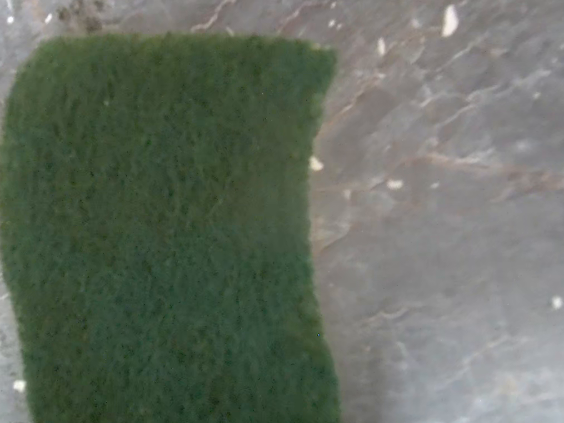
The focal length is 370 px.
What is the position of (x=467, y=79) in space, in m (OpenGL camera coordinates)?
(0.045, 0.031, -0.111)

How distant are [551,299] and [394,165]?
50 millimetres

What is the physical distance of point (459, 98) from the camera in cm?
11.0

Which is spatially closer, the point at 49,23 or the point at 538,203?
the point at 49,23

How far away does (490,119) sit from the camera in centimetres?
11.1

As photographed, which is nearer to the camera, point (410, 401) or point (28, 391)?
point (28, 391)

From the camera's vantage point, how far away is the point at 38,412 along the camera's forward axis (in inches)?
2.89

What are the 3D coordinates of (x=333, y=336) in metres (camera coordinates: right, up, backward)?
(0.012, -0.031, -0.103)

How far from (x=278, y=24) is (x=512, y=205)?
74 mm

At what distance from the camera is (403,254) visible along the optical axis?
4.19 inches

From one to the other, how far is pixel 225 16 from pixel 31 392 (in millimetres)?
101

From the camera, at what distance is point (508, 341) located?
0.110 metres

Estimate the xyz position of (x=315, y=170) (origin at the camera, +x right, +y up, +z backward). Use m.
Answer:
(0.007, 0.010, -0.103)

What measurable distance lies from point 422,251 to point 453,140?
0.028 metres

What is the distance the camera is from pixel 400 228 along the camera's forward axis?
10.7 centimetres

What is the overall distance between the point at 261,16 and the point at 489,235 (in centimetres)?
7.9

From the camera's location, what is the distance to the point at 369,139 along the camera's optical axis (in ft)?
0.348

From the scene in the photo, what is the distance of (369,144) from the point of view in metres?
0.106

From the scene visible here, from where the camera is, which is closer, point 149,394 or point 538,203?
point 149,394

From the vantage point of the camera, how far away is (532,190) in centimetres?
11.2

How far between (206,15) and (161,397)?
3.58 inches
